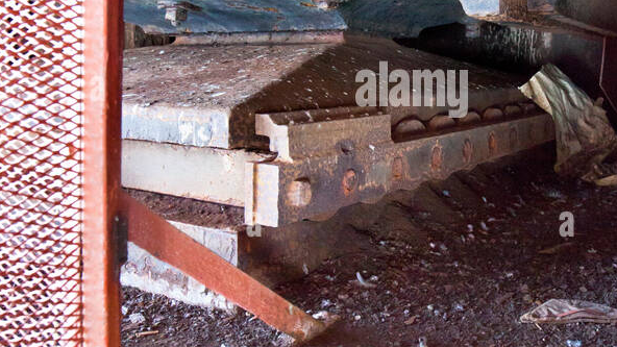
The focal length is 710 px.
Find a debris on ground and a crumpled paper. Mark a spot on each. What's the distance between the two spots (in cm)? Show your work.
Debris on ground: at (577, 313), depth ≈ 90.9 cm
Crumpled paper: at (572, 122), depth ≈ 170.3 cm
Difference in the image plane ≈ 31.7 cm
Depth difference = 170.3 - 90.9 = 79.4 cm
Distance = √(difference in the image plane² + depth difference²) = √(31.7² + 79.4²) = 85.5 cm
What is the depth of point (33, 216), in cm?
63.0
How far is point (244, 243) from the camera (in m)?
0.962
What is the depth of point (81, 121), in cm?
59.4
